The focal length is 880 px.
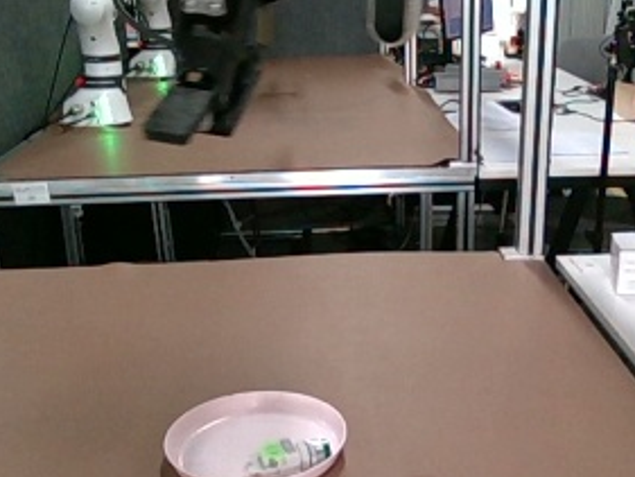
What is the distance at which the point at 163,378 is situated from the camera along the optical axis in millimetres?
1060

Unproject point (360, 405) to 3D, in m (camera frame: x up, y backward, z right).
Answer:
(-0.189, -0.979, 0.049)

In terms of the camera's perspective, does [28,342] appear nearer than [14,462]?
No

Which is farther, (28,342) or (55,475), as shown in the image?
(28,342)

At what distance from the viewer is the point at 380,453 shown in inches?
34.72

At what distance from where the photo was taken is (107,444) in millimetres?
920

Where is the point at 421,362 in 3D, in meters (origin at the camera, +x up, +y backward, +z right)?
(-0.155, -1.076, 0.130)

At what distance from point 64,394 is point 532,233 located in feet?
2.595

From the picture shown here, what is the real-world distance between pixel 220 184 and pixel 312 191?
0.210 meters

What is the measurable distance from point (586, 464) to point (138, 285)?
770 mm

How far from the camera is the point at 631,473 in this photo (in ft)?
2.709

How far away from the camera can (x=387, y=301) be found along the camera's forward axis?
4.198 feet

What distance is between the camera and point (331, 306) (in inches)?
49.87

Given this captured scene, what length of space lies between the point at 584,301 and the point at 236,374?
0.561m

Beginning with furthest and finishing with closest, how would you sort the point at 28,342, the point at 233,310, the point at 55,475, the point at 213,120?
the point at 233,310 > the point at 28,342 > the point at 55,475 > the point at 213,120

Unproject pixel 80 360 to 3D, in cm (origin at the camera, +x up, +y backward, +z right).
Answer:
(-15.4, -111.7, -29.5)

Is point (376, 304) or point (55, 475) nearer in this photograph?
point (55, 475)

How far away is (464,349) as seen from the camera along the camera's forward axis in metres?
1.108

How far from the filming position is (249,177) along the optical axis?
1.999m

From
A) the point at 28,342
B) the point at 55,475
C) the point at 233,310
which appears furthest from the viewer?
the point at 233,310

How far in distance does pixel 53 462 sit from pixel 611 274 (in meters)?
0.877

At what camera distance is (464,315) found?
1.215m

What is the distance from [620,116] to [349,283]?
1.653 meters
